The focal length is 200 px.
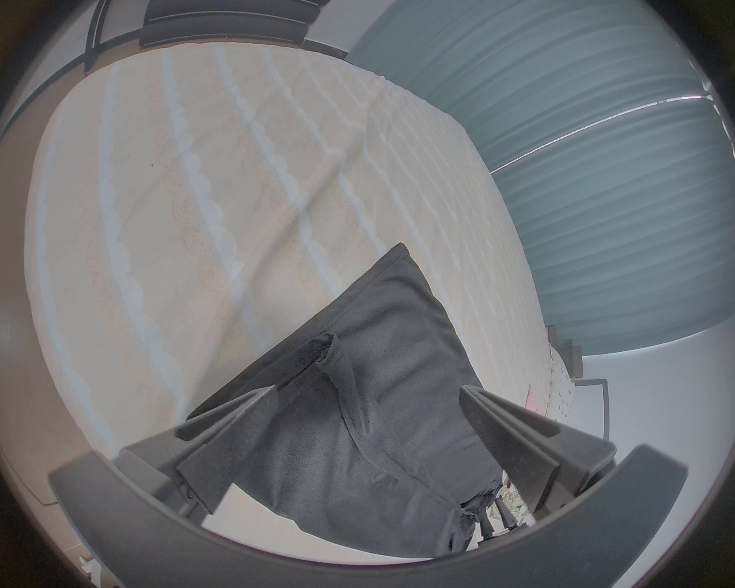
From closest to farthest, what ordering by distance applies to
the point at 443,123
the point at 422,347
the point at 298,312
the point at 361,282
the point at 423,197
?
the point at 298,312
the point at 361,282
the point at 422,347
the point at 423,197
the point at 443,123

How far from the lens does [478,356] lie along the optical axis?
32.4cm

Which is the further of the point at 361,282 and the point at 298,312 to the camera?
the point at 361,282

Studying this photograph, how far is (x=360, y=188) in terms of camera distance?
0.735 feet

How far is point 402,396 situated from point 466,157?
834mm

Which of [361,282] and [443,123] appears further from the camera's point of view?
[443,123]

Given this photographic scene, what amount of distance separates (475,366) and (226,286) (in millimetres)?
370

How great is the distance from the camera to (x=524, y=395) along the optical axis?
517 millimetres

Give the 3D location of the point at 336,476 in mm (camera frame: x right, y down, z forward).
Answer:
(-26, 158, 134)

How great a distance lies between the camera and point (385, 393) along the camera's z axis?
184 mm

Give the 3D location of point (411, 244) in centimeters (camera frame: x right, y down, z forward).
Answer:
(6.0, -6.8, 26.1)

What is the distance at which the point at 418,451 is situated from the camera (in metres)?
0.191

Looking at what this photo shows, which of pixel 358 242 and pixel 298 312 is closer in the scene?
pixel 298 312

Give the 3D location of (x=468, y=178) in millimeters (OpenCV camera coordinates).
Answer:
(319, -364, 529)

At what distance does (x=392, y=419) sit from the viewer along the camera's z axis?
0.183 meters

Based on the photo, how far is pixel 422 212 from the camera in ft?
0.971

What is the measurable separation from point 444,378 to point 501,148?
1485 mm

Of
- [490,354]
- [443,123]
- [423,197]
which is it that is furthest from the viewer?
[443,123]

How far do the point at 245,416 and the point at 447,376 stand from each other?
246 mm

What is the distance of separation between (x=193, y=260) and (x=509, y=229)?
107.5 centimetres

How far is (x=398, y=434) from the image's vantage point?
18.2cm

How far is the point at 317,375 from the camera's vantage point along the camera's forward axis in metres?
0.148

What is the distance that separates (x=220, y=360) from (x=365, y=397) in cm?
12.3
